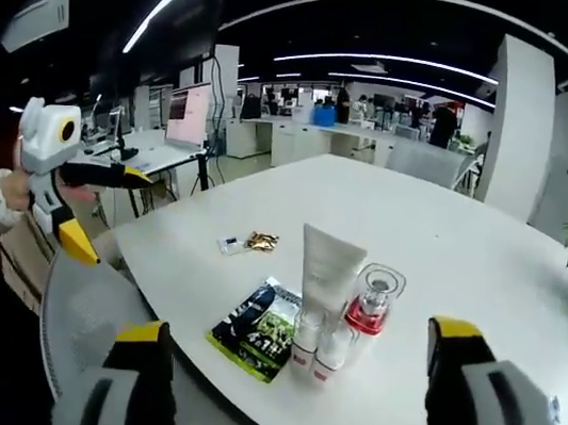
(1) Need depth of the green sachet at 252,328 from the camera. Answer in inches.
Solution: Its depth is about 11.2 in.
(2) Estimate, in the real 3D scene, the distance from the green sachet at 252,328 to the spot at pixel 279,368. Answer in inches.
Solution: It's about 2.9 in.
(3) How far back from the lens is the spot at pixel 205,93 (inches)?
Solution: Roughly 25.5 in from the viewpoint.
